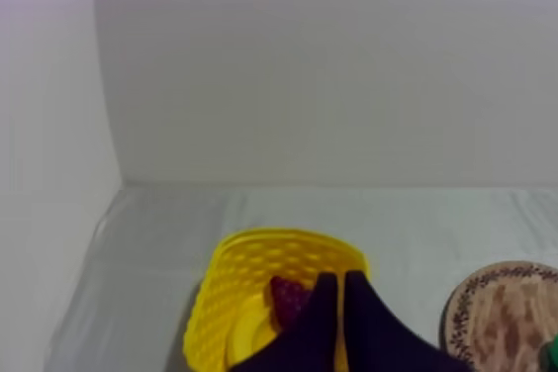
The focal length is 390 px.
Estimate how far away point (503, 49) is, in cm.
66.2
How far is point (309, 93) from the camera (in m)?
0.692
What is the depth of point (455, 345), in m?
0.495
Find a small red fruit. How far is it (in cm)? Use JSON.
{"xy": [287, 294], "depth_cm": 49.7}
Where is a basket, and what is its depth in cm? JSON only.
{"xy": [223, 306], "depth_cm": 45.6}
